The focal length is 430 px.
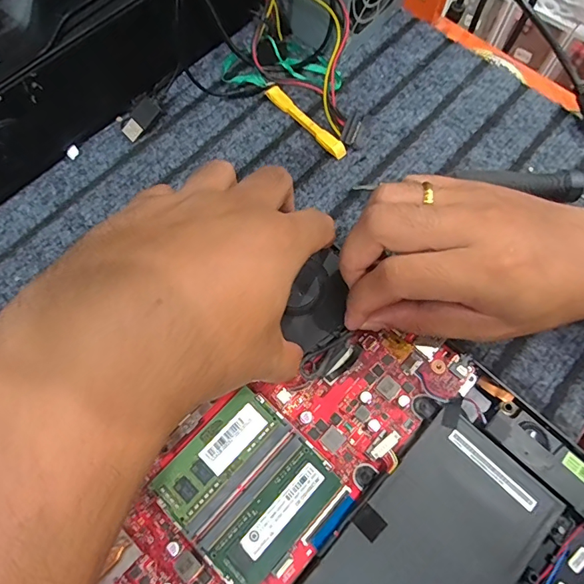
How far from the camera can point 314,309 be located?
0.25 m

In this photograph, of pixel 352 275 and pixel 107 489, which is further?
pixel 352 275

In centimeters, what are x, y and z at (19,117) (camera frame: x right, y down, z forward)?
(-16.1, -10.3, 25.4)

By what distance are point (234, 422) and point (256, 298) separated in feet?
0.34

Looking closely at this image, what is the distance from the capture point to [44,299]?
11.0 centimetres

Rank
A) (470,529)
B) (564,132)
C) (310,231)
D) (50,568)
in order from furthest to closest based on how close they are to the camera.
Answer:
(564,132) → (470,529) → (310,231) → (50,568)

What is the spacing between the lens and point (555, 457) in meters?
0.22

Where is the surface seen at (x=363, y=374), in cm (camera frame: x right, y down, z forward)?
(4.0, 4.6, 24.1)

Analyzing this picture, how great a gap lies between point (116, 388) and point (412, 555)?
178mm

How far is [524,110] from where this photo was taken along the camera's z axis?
1.062 ft

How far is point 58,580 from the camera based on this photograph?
0.09 metres

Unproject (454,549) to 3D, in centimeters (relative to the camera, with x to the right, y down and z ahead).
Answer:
(8.0, 12.6, 21.1)

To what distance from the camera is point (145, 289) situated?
0.12 meters

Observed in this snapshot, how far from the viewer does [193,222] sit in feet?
0.50

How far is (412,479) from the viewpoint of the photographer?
0.22 metres

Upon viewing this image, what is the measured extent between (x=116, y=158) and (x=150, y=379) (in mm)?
250

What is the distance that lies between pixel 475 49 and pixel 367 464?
331 millimetres

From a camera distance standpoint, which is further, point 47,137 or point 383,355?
point 47,137

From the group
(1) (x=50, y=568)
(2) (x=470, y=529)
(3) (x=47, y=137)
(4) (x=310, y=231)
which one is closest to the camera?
(1) (x=50, y=568)

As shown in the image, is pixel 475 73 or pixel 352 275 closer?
pixel 352 275

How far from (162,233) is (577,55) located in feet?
2.86

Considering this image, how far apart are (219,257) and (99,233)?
4.1 cm

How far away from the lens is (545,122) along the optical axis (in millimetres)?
320
